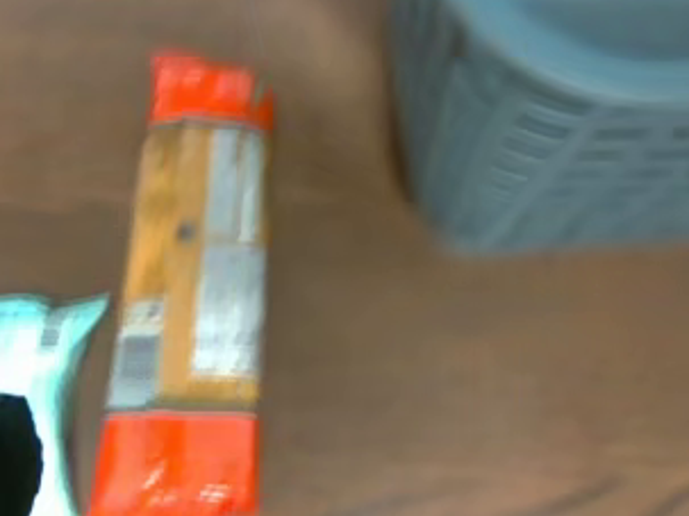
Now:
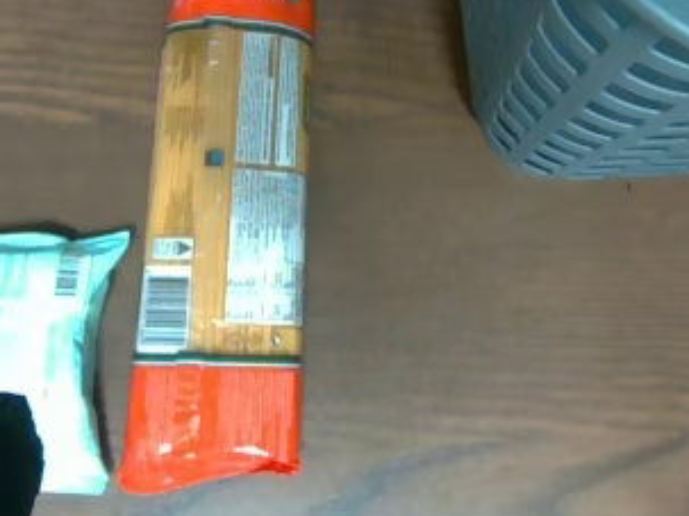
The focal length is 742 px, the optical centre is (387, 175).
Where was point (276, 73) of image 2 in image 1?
[240, 163]
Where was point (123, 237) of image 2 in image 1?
[101, 303]
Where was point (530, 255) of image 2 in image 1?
[464, 322]
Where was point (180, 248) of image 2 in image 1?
[152, 311]
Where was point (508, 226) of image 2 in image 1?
[443, 296]
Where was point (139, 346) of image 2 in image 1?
[111, 402]
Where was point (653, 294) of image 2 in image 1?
[574, 354]
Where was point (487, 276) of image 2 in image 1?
[426, 340]
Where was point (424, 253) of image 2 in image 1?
[369, 320]
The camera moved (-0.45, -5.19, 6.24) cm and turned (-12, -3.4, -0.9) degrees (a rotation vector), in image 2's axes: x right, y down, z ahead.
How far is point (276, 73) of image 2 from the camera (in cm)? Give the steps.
Same point in image 1: (240, 163)
Lens distortion: small
Corrected for the turn = (240, 163) rotated by (12, 3.4, 0.9) degrees = (284, 4)
Disparity in y = 4 - 73 = -69 px
Pixels from centre = 4 - 175 = -171 px
Depth = (focal length * move down - pixels from centre * move ahead) / disparity = (742 * (-5.19) - (-171) * 6.24) / (-69) = (-3850.98 - (-1067.04)) / (-69) = -2783.94 / (-69) = 40.3 cm
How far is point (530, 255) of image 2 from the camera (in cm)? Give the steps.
Same point in image 1: (464, 322)
Lens distortion: small
Corrected for the turn = (464, 322) rotated by (12, 3.4, 0.9) degrees = (506, 167)
Disparity in y = 167 - 255 = -88 px
Pixels from centre = 167 - 175 = -8 px
Depth = (focal length * move down - pixels from centre * move ahead) / disparity = (742 * (-5.19) - (-8) * 6.24) / (-88) = (-3850.98 - (-49.92)) / (-88) = -3801.06 / (-88) = 43.2 cm
